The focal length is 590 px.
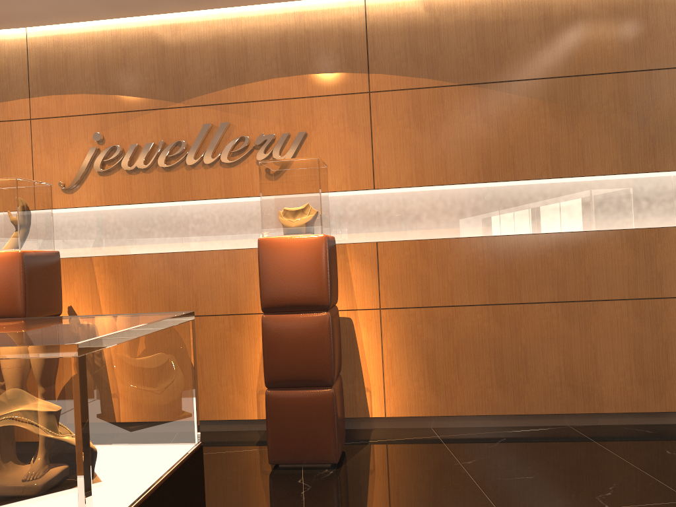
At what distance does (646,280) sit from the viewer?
168 inches

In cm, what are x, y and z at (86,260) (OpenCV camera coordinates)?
(-204, 6, 475)

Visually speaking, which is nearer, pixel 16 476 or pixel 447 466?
pixel 16 476

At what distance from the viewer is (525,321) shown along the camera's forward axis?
437cm

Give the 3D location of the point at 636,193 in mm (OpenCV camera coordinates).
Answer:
(2185, -437, 4283)

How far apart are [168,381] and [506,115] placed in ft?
11.9

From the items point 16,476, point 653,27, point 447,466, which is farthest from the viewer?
point 653,27

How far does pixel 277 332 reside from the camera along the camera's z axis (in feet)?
12.3

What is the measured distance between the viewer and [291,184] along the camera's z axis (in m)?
3.78

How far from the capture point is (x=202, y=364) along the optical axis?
465 cm

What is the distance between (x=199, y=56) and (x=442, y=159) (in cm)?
209

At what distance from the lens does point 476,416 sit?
4.47 meters

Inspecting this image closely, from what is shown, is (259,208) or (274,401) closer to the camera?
(274,401)

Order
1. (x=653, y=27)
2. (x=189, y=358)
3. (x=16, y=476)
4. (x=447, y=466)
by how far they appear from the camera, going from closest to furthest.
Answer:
1. (x=16, y=476)
2. (x=189, y=358)
3. (x=447, y=466)
4. (x=653, y=27)

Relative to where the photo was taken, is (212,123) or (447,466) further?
(212,123)

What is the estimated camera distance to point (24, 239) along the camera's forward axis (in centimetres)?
403

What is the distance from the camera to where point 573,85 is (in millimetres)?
4325

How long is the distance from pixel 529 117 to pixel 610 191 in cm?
80

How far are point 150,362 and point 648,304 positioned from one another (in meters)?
3.98

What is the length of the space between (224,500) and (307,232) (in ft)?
5.45

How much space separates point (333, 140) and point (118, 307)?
7.15 ft

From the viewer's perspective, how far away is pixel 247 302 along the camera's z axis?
4.60 m

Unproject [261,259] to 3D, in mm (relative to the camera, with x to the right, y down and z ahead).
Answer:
(-495, 36, 3764)
